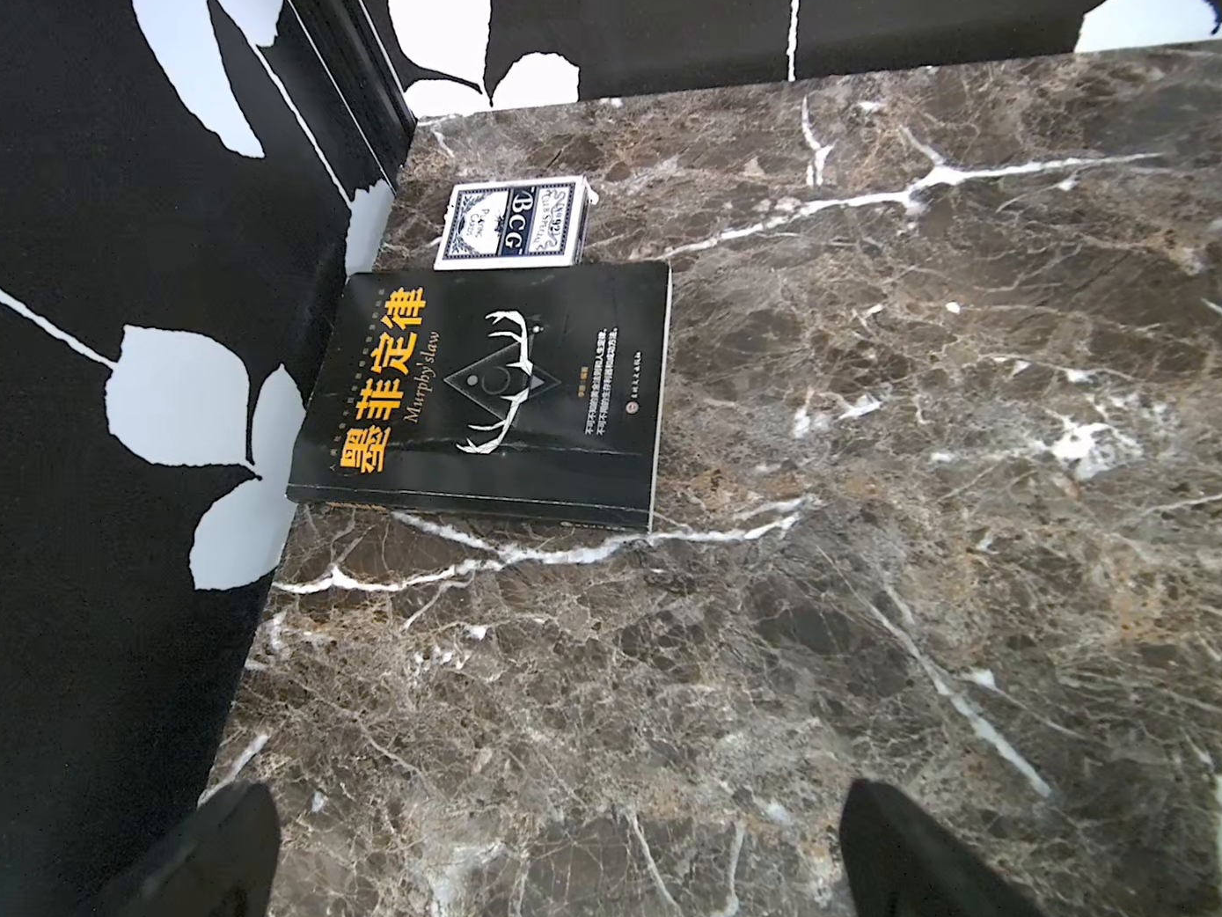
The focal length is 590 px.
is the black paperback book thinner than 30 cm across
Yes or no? Yes.
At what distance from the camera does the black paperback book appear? 33.5 cm.
